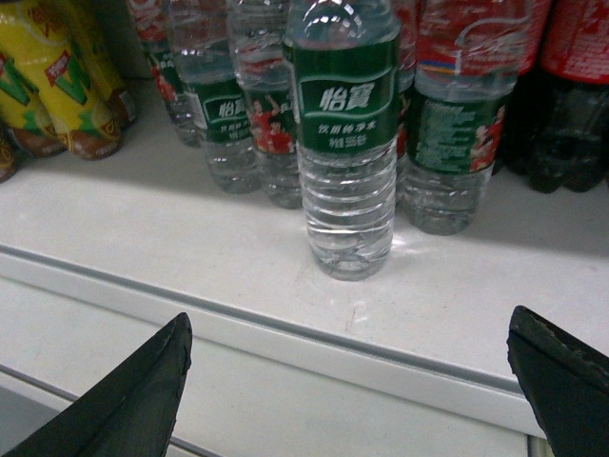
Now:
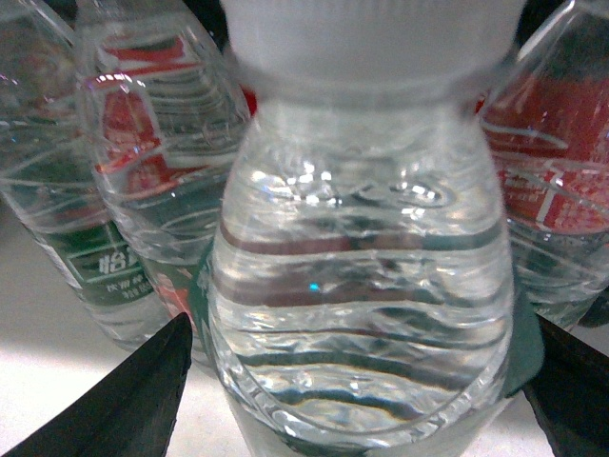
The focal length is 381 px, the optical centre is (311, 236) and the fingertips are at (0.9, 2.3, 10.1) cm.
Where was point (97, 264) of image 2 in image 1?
[219, 109]
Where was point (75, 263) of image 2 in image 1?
[207, 107]
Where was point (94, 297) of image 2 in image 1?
[213, 135]
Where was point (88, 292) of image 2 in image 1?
[210, 131]
